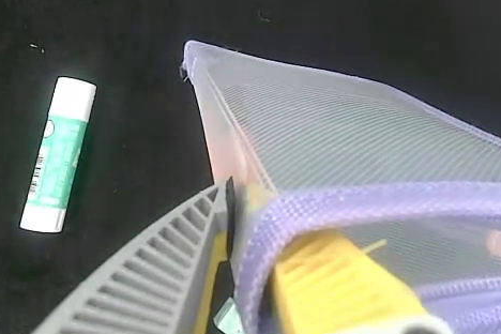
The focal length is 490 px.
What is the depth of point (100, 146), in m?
0.28
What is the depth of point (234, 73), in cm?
23.6
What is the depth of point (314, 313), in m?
0.09
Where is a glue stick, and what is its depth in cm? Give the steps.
Pixel: (59, 154)
Edges: (39, 231), (77, 79)
Size in pixels = √((77 − 39)² + (231 − 79)²) = 157 px
True size ≈ 8.3 cm
Depth = focal length × true size ÷ size in pixels = 490 × 8.3 ÷ 157 = 25.9 cm
